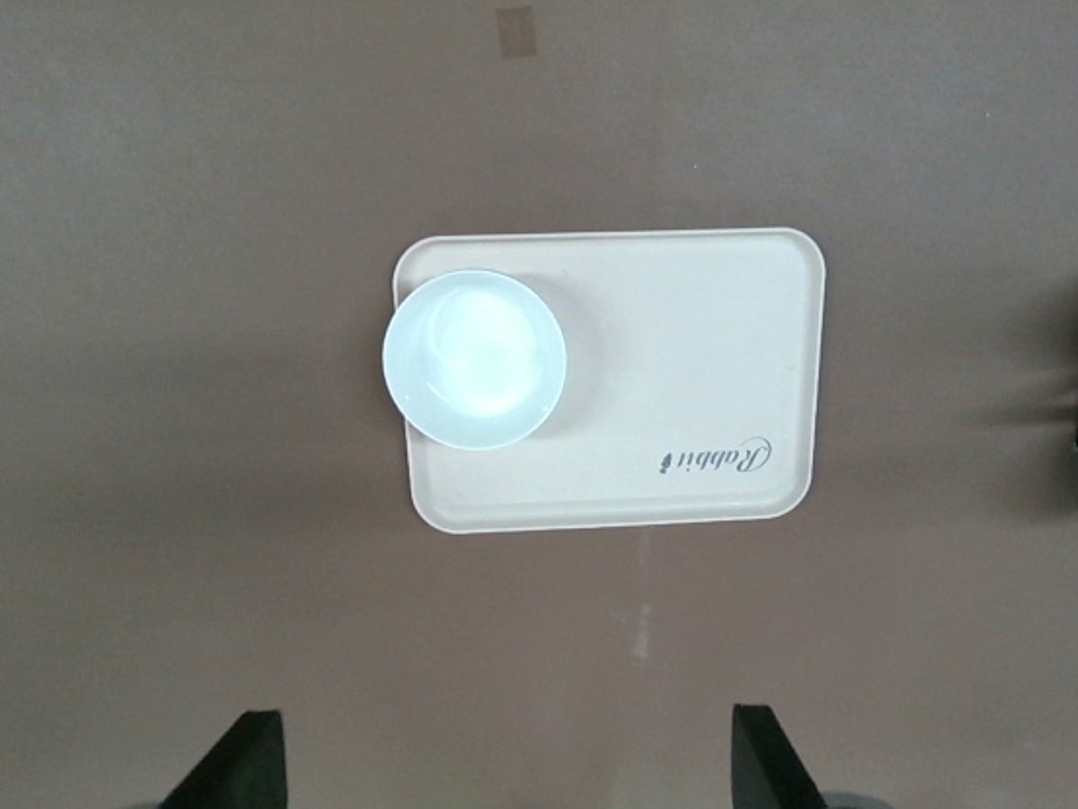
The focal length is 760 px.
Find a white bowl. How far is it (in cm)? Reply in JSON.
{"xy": [472, 340], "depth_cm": 52.8}
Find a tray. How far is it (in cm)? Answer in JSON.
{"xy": [681, 422], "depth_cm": 57.2}
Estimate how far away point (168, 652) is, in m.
0.600
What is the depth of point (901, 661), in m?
0.644
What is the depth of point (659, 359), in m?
0.557
